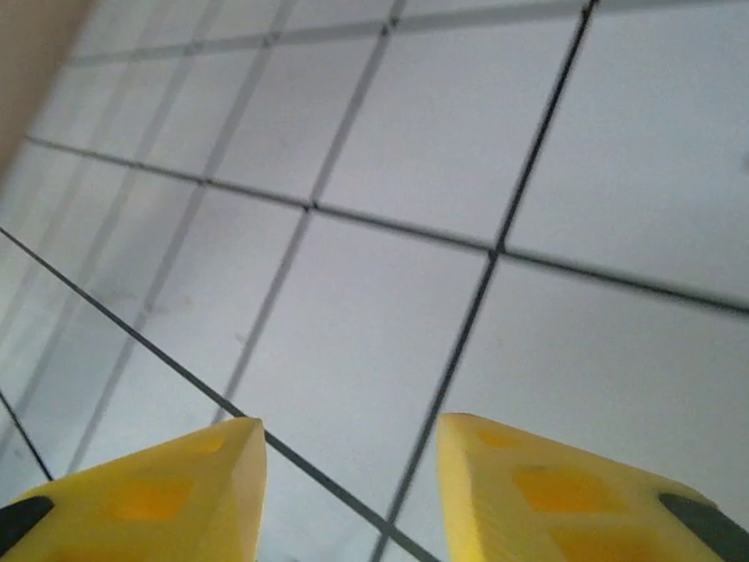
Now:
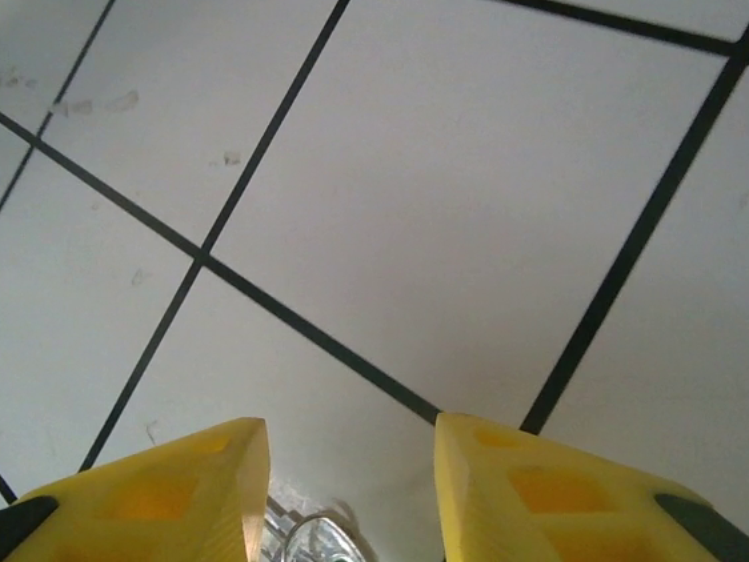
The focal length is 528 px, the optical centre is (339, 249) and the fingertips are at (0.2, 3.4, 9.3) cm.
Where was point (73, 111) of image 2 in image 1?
[157, 312]
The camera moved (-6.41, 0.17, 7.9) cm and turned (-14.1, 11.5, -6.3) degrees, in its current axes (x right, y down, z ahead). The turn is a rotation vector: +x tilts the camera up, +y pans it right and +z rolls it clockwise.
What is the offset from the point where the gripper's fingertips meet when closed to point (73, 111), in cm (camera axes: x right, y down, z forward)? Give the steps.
In image 1: (157, 312)
Lens distortion: small
Without the rotation = (157, 312) rotated by (14.1, -11.5, 6.3) degrees = (27, 152)
Shift in x = 27 − 73 = -46 px
Pixels from centre = 27 − 339 = -312 px
Depth = (focal length × move right − pixels from centre × move ahead) / shift = (528 × (-6.41) − (-312) × 7.9) / (-46) = (-3384.48 − (-2464.8)) / (-46) = -919.68 / (-46) = 20.0 cm
Right of the camera = (x − centre x) × depth / focal length = (73 − 339) × 20.0 / 528 = -10.1 cm
Down from the camera = (y − centre y) × depth / focal length = (111 − 249) × 20.0 / 528 = -5.2 cm
Offset = (right, down, depth) − fingertips = (-10.1, -5.2, 20.0) − (0.2, 3.4, 9.3) = (-10.3, -8.6, 10.7) cm
Is that point where the fingertips would close? no
